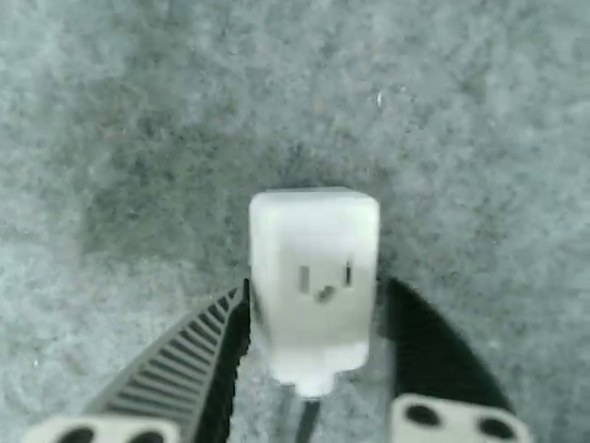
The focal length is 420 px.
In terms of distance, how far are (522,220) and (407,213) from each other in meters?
0.031

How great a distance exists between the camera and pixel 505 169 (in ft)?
0.366

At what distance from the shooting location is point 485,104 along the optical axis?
0.106 m

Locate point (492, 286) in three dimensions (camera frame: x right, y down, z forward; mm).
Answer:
(60, 19, 125)

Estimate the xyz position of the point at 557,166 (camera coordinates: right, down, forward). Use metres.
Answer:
(0.070, -0.015, 0.110)

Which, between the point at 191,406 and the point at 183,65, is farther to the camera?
the point at 183,65

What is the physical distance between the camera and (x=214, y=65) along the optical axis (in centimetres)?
10.9

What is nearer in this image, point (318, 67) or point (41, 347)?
point (318, 67)

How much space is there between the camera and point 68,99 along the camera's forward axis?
0.116m

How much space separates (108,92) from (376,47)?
0.073 meters

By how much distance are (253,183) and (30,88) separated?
67 millimetres

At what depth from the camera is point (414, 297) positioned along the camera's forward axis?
0.379 feet

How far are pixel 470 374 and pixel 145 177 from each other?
99 millimetres

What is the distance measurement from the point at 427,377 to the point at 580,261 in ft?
0.221

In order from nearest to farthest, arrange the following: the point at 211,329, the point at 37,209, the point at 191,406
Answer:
1. the point at 191,406
2. the point at 211,329
3. the point at 37,209

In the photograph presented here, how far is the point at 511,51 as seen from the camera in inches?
3.98

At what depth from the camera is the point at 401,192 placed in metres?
0.117

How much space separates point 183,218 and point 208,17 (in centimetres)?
5.6

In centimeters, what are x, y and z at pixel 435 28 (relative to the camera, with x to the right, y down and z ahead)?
(3.4, -4.7, 10.1)

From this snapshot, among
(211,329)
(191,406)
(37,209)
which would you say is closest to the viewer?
(191,406)

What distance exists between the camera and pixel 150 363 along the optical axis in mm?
91

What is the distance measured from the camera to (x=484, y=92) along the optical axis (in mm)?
105

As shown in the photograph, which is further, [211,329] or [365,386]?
[365,386]
